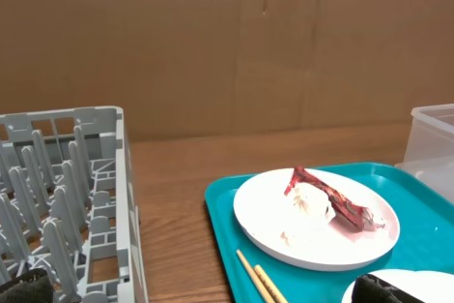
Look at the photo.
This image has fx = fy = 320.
Q1. Turned upside down by a half turn, would the image show the plate located at column 341, row 250 in its left half?
A1. Yes

Q2. With x growing to the right, is centre_x minus the plate located at column 341, row 250's x greater than zero?
A2. No

Q3. Which way should the gripper drift, left or right, to steer clear of the teal tray located at column 446, row 243?
A3. Left

